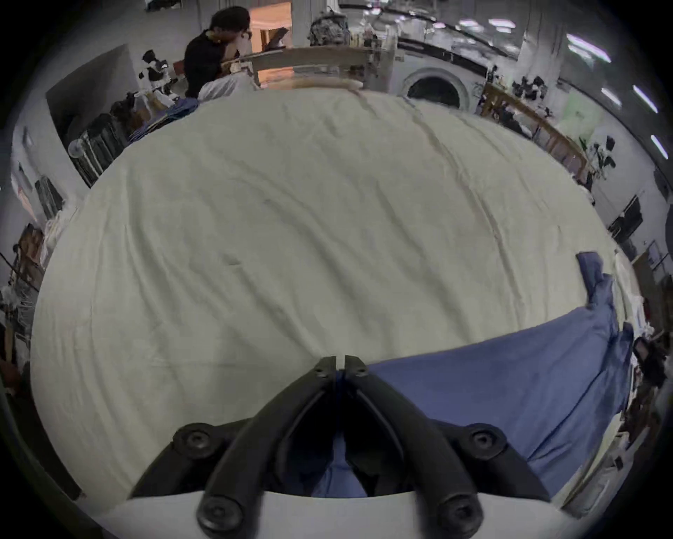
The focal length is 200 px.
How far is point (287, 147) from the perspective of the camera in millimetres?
238

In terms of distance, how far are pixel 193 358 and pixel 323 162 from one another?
9.45 inches

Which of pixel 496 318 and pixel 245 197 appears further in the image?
pixel 245 197

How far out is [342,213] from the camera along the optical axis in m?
0.182

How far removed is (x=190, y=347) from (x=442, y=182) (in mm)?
319

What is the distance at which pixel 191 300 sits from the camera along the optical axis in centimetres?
13.4

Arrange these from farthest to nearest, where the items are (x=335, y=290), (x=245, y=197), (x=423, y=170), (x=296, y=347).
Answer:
(x=423, y=170)
(x=245, y=197)
(x=335, y=290)
(x=296, y=347)

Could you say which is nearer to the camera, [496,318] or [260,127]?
[496,318]

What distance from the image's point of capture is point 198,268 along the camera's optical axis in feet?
0.483

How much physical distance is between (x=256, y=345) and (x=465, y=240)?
0.699ft

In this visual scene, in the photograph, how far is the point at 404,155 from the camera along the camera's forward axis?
0.800 ft

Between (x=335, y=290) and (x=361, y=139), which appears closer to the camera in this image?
(x=335, y=290)

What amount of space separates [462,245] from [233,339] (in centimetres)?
21.8

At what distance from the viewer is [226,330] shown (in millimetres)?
127

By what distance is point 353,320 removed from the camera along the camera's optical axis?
13.7 cm

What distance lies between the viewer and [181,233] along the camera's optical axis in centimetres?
16.3

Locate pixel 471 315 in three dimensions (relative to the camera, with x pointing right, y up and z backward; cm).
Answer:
(11.5, -3.9, -14.3)

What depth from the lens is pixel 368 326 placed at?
0.136 metres

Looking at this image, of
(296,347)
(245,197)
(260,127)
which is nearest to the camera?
(296,347)

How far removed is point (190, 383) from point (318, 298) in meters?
0.120

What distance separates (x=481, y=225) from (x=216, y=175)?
1.076 feet

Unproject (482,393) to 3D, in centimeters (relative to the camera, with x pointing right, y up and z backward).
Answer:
(11.6, -9.9, -11.1)

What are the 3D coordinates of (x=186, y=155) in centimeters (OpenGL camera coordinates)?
(-25.3, 19.2, -23.8)
